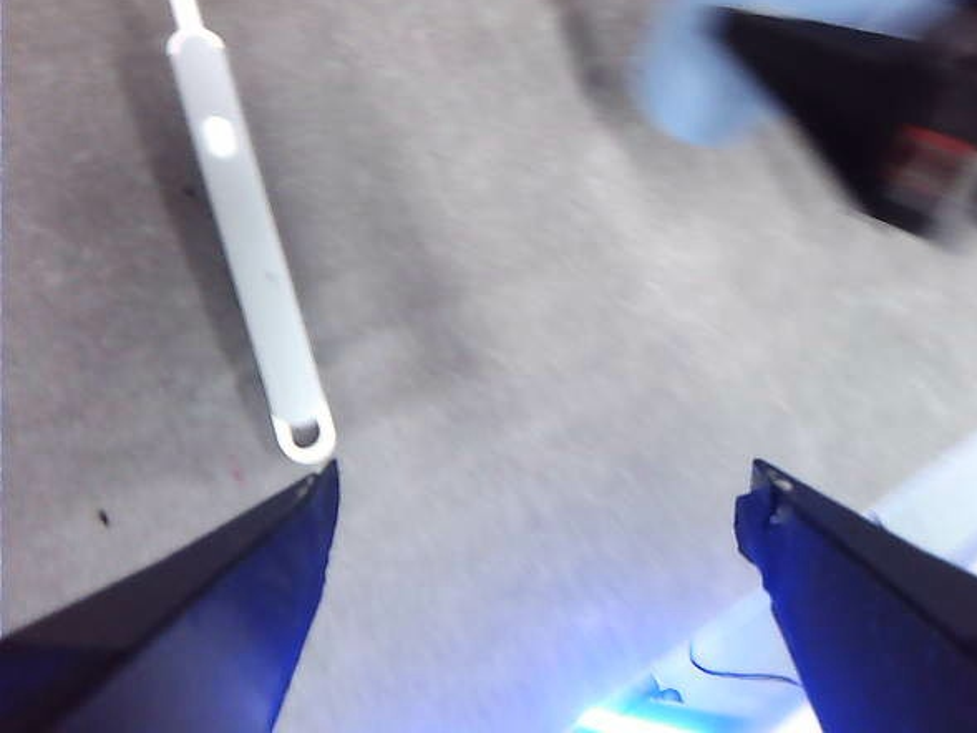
### Is the horizontal gap from the grey handle to the left edge bigger than half the image width?
no

### If we cropped this photo down to only its left half, would the grey handle still be in it?
yes

